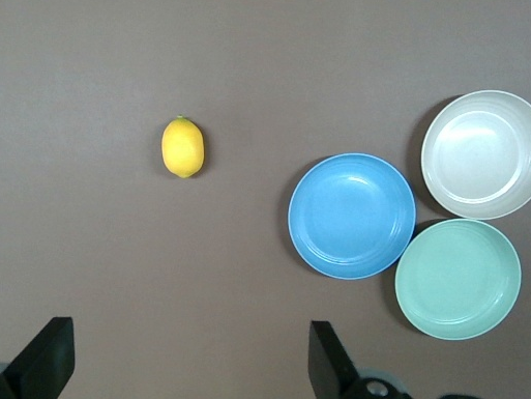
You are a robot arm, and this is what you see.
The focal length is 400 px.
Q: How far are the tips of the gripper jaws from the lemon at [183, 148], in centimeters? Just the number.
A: 43.3
